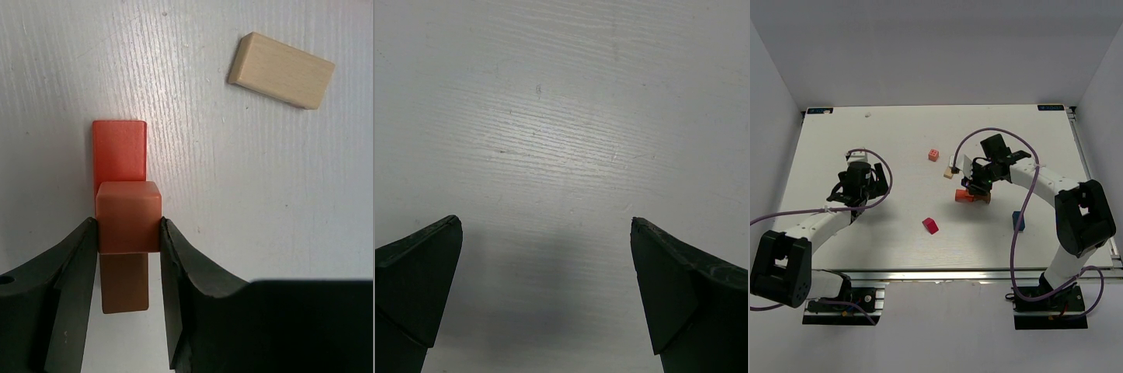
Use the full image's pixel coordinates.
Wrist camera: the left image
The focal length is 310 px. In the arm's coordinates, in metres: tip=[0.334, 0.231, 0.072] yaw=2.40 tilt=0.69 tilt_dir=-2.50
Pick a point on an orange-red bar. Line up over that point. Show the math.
Orange-red bar: at (119, 151)
Spot straight below the gripper: (129, 225)
Offset right in the image ≈ -0.003 m
Offset up in the image ≈ 0.034 m
Image right, in the arm's axes = (cos(yaw), sin(yaw)) = (cos(2.40), sin(2.40)) = (-0.737, 0.675)
Image up, in the arm's axes = (-sin(yaw), cos(yaw)) = (-0.675, -0.737)
Move = offset right · image right + offset up · image up = -0.003 · (-0.737, 0.675) + 0.034 · (-0.675, -0.737) = (-0.021, -0.027) m
Goal = tip + move = (0.334, 0.231) + (-0.021, -0.027) = (0.313, 0.204) m
Distance to move = √((-0.021)² + (-0.027)²) = 0.034 m
Lined up before moving (within 0.02 m)? 0.034 ≥ 0.02, so no
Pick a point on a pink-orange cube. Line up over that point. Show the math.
Pink-orange cube: at (128, 216)
Spot straight below the gripper: (129, 225)
Offset right in the image ≈ -0.001 m
Offset up in the image ≈ 0.006 m
Image right, in the arm's axes = (cos(yaw), sin(yaw)) = (cos(2.40), sin(2.40)) = (-0.737, 0.675)
Image up, in the arm's axes = (-sin(yaw), cos(yaw)) = (-0.675, -0.737)
Move = offset right · image right + offset up · image up = -0.001 · (-0.737, 0.675) + 0.006 · (-0.675, -0.737) = (-0.003, -0.005) m
Goal = tip + move = (0.334, 0.231) + (-0.003, -0.005) = (0.331, 0.226) m
Distance to move = √((-0.003)² + (-0.005)²) = 0.006 m
Lined up before moving (within 0.02 m)? 0.006 < 0.02, so yes
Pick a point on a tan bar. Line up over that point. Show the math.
Tan bar: at (280, 70)
Spot straight below the gripper: (129, 225)
Offset right in the image ≈ 0.097 m
Offset up in the image ≈ 0.082 m
Image right, in the arm's axes = (cos(yaw), sin(yaw)) = (cos(2.40), sin(2.40)) = (-0.737, 0.675)
Image up, in the arm's axes = (-sin(yaw), cos(yaw)) = (-0.675, -0.737)
Move = offset right · image right + offset up · image up = 0.097 · (-0.737, 0.675) + 0.082 · (-0.675, -0.737) = (-0.127, 0.005) m
Goal = tip + move = (0.334, 0.231) + (-0.127, 0.005) = (0.207, 0.236) m
Distance to move = √((-0.127)² + 0.005²) = 0.127 m
Lined up before moving (within 0.02 m)? 0.127 ≥ 0.02, so no
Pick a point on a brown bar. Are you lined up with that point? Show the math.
Brown bar: at (125, 283)
Spot straight below the gripper: (129, 225)
Offset right in the image ≈ 0.001 m
Offset up in the image ≈ -0.048 m
Image right, in the arm's axes = (cos(yaw), sin(yaw)) = (cos(2.40), sin(2.40)) = (-0.737, 0.675)
Image up, in the arm's axes = (-sin(yaw), cos(yaw)) = (-0.675, -0.737)
Move = offset right · image right + offset up · image up = 0.001 · (-0.737, 0.675) + (-0.048) · (-0.675, -0.737) = (0.032, 0.036) m
Goal = tip + move = (0.334, 0.231) + (0.032, 0.036) = (0.366, 0.267) m
Distance to move = √(0.032² + 0.036²) = 0.048 m
Lined up (within 0.02 m)? 0.048 ≥ 0.02, so no
